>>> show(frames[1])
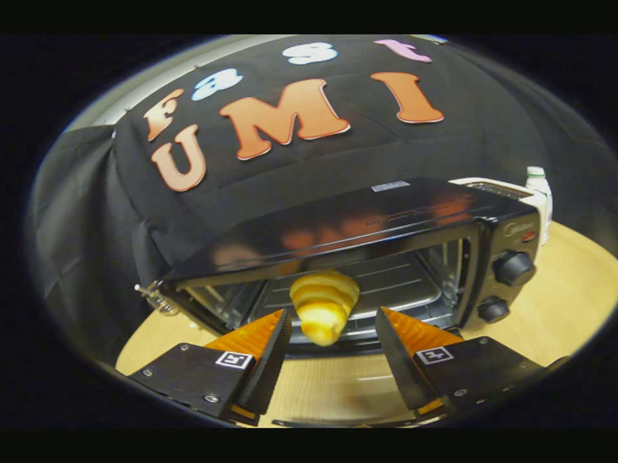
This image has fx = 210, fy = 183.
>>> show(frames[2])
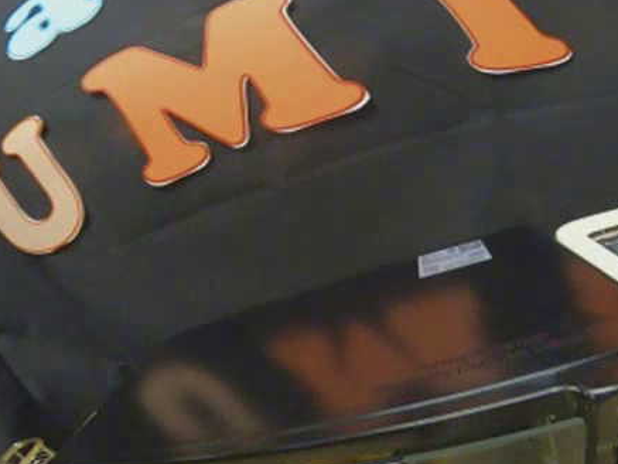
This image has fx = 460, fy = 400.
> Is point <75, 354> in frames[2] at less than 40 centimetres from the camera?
no
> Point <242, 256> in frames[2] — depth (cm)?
72.7 centimetres
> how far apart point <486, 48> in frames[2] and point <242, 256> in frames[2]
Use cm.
51.2 centimetres
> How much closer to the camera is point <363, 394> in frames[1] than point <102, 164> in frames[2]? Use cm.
54.8 centimetres
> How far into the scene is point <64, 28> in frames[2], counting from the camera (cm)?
63.5 centimetres
